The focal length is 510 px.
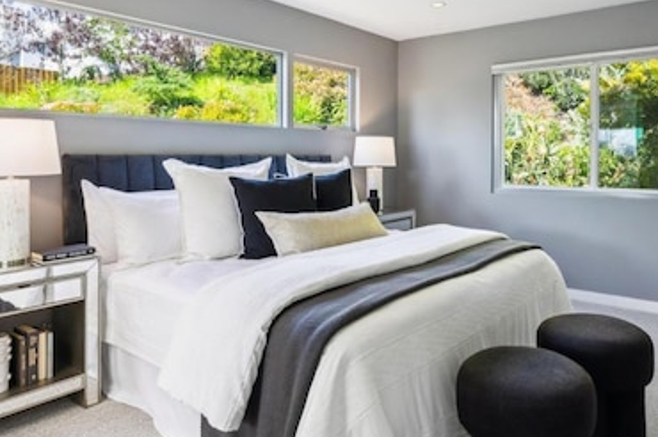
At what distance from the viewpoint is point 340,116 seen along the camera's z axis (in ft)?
16.5

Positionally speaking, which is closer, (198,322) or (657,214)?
(198,322)

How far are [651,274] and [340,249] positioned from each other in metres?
2.79

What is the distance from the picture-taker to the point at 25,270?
2.70m

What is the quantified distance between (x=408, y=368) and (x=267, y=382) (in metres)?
0.50

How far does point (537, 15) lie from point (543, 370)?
11.7 feet

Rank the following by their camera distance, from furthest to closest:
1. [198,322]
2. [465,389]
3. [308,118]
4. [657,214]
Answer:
[308,118]
[657,214]
[198,322]
[465,389]

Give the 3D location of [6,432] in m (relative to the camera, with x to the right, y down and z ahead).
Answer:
(-1.47, 0.98, 2.79)

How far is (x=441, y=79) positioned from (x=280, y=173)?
2033 millimetres

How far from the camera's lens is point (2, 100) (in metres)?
3.13

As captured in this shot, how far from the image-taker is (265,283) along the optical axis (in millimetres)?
2201

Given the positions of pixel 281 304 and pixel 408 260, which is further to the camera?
pixel 408 260

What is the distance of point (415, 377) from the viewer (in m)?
1.95

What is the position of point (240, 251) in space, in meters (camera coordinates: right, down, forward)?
(-0.48, 0.18, 3.11)

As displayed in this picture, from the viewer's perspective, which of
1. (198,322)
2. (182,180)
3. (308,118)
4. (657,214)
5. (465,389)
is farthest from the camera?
(308,118)

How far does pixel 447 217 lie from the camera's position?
524cm

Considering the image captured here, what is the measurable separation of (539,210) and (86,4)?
386 cm

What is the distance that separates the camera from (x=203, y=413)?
6.74 ft

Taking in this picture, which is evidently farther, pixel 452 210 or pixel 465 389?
pixel 452 210

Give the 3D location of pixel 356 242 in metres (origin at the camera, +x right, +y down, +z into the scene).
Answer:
(0.18, 0.14, 3.13)

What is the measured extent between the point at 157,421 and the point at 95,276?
79 centimetres

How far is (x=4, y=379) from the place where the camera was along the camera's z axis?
2808mm

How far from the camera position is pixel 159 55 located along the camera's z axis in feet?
12.2
